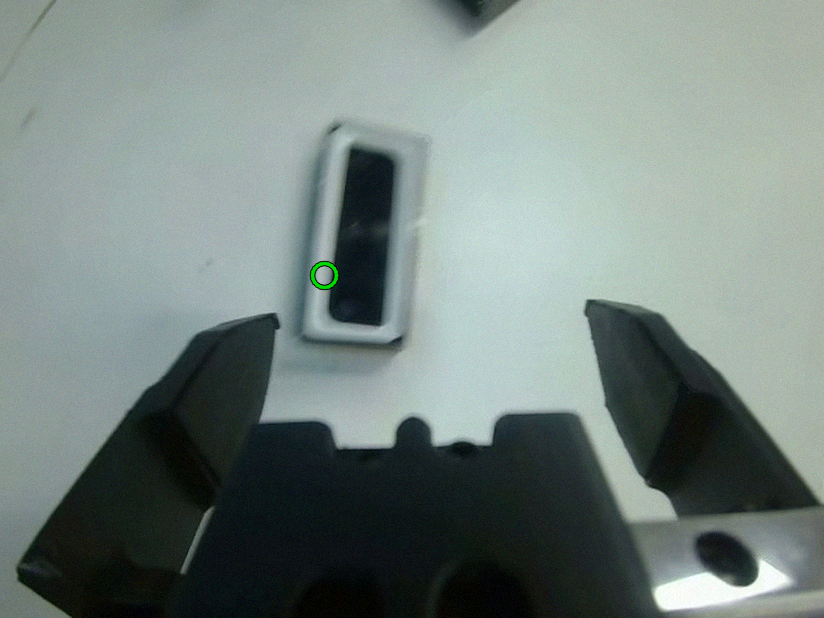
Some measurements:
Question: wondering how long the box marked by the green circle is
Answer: about 10.4 centimeters

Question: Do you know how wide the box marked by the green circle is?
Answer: about 4.9 centimeters

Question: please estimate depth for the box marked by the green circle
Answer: about 16.5 centimeters

